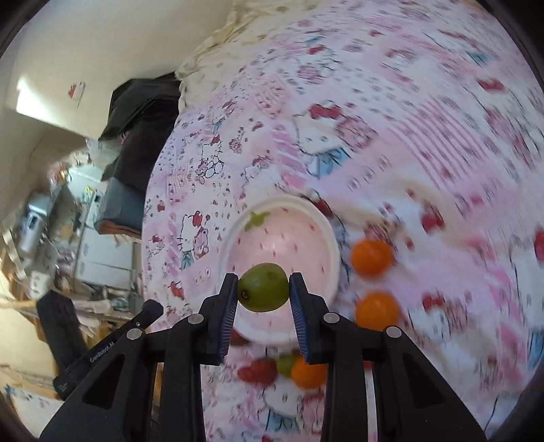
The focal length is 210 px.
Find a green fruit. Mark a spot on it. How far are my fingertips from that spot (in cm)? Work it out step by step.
Where the fingertips would meet: pixel (265, 284), depth: about 12.9 cm
Green fruit: pixel (262, 287), depth: about 11.6 cm
Ahead = object depth - fingertip depth = 11.6 - 12.9 = -1.3 cm
Right of the fingertips: about -0.2 cm
Down from the fingertips: about -0.1 cm
Straight-line distance = sqrt(ahead^2 + right^2 + down^2) = sqrt((-1.3)^2 + (-0.2)^2 + (-0.1)^2) = 1.3 cm
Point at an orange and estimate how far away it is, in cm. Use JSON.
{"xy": [307, 373], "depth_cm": 17.5}
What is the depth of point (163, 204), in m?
0.51
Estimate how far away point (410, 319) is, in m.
0.14
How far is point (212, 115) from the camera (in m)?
0.57
